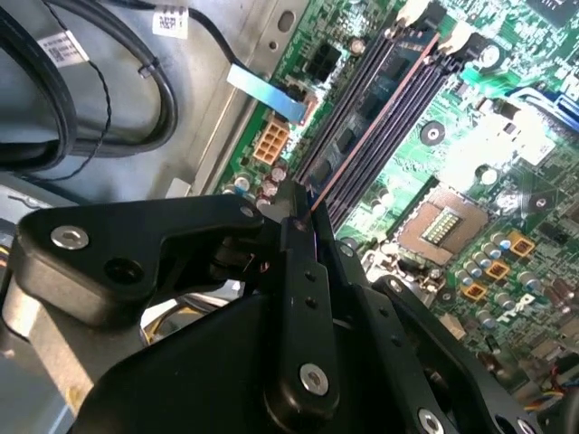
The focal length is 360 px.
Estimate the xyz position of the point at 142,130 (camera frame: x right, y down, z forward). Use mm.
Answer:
(-77, -45, 188)

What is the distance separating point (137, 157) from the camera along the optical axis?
0.192 m

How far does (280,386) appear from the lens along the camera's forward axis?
60mm

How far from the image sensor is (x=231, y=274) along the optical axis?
4.36 inches

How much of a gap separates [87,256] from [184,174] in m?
0.134

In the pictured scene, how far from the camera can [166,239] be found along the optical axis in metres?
0.083

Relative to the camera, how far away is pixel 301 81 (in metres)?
0.158

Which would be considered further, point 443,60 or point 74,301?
point 443,60

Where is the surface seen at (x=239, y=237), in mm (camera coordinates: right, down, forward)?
(-15, 6, 105)

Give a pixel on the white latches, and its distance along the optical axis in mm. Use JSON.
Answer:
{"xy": [460, 36], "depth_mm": 136}

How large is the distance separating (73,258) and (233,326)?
0.111 ft

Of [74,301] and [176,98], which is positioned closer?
[74,301]

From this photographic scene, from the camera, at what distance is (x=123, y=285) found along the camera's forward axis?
67mm

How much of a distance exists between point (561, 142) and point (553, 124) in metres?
0.012

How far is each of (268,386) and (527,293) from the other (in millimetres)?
219

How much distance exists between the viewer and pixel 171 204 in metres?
0.096

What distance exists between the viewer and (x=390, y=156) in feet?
0.565

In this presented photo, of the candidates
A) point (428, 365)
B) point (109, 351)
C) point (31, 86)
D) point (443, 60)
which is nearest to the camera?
point (109, 351)

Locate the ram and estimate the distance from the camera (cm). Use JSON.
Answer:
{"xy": [372, 116], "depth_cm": 16.3}
